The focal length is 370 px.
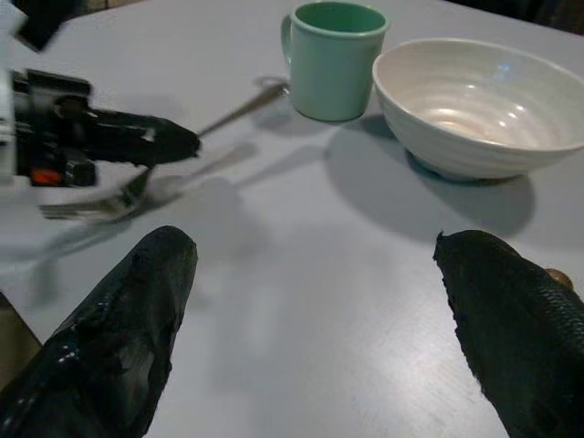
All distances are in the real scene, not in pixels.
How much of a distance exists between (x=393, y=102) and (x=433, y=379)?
0.564ft

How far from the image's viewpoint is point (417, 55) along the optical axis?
0.320 m

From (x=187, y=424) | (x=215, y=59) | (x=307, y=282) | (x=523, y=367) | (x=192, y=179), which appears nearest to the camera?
(x=523, y=367)

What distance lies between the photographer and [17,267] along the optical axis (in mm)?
228

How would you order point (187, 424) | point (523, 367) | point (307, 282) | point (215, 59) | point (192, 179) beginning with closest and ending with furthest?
point (523, 367), point (187, 424), point (307, 282), point (192, 179), point (215, 59)

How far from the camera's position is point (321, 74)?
31.2cm

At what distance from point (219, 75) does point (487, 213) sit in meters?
0.293

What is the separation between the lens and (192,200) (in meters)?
0.271

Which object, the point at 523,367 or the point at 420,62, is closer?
the point at 523,367

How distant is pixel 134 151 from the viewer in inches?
8.91

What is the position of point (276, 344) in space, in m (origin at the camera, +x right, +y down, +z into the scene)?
(-0.008, 0.069, 0.202)

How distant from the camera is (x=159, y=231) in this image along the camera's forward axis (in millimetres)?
92

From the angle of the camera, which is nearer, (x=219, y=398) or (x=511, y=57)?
(x=219, y=398)

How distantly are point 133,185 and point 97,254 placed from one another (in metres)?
0.054

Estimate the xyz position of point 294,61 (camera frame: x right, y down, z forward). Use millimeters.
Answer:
(2, -137, 326)

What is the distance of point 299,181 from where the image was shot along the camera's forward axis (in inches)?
11.39

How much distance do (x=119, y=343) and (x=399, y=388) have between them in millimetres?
164

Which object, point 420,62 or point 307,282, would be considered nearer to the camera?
point 307,282

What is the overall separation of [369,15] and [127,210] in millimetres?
262

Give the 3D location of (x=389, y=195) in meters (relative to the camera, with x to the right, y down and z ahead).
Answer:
(0.073, -0.016, 0.281)

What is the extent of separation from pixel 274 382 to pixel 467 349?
12.5 cm

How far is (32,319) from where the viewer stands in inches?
8.09

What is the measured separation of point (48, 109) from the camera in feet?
0.593
